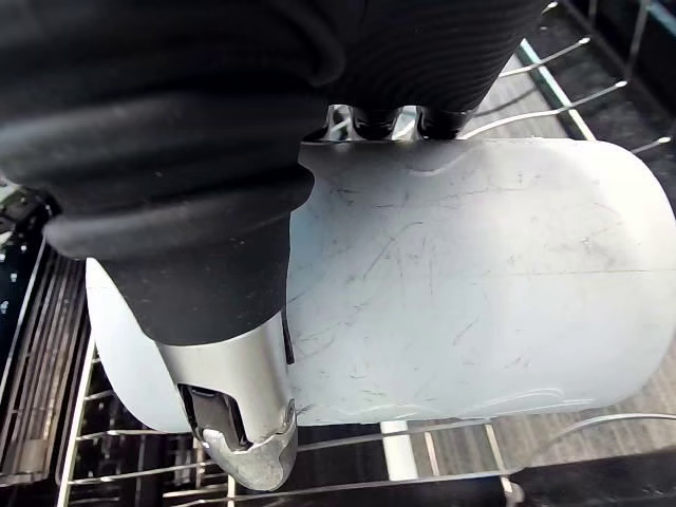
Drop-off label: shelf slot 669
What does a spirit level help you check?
It helps you check whether a surface is perfectly horizontal or vertical.
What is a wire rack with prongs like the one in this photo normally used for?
It is normally used to hold dishes in place while they are washed or left to dry.
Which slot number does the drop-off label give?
Shelf slot 669
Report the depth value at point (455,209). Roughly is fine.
8 cm
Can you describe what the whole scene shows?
A gripper with a black ribbed covering and metal-tipped fingers is at a smooth white piece with rounded corners. Below and around it are pale metal wires, with a grey streaky surface and dark areas showing behind them.
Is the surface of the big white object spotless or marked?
It is marked with many thin dark scratches.
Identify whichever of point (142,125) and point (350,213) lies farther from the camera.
point (350,213)
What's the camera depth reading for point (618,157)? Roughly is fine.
9 cm
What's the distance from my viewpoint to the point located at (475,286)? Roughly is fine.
8 cm
